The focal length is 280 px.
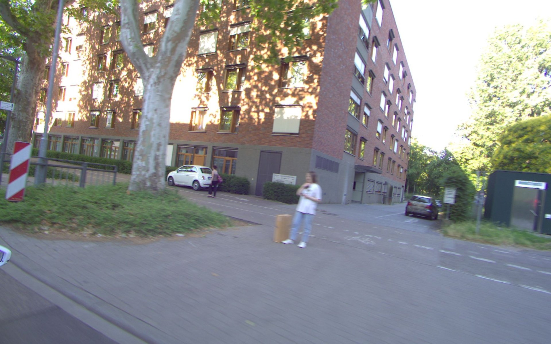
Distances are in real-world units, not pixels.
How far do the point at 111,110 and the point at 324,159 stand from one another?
929 inches

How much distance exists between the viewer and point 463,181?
42.6 ft

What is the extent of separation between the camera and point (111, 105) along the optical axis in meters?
29.7

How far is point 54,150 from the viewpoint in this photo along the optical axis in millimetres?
36525

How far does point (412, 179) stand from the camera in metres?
76.2

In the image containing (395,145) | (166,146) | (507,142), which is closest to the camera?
(166,146)

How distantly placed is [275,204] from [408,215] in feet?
37.5

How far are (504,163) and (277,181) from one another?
28.0 m

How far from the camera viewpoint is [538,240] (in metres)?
11.0

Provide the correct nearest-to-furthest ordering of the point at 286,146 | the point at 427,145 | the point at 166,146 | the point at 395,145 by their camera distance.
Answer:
the point at 166,146 < the point at 286,146 < the point at 395,145 < the point at 427,145

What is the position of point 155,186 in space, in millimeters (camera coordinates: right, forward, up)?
(-3187, 7435, -161)

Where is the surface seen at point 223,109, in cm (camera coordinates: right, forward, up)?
(-399, 2137, 507)

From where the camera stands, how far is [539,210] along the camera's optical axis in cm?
1366

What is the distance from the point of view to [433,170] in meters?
65.8

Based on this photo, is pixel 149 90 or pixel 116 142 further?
pixel 116 142

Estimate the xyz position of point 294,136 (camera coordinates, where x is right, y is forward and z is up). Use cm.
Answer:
(116, 1810, 267)

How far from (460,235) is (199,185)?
13.3 m

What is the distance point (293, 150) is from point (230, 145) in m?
5.30

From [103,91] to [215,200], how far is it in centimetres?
2535

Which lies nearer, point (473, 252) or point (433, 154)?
point (473, 252)

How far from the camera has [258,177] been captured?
19418 mm

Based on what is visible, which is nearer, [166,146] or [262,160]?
[166,146]

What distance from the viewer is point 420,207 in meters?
19.7
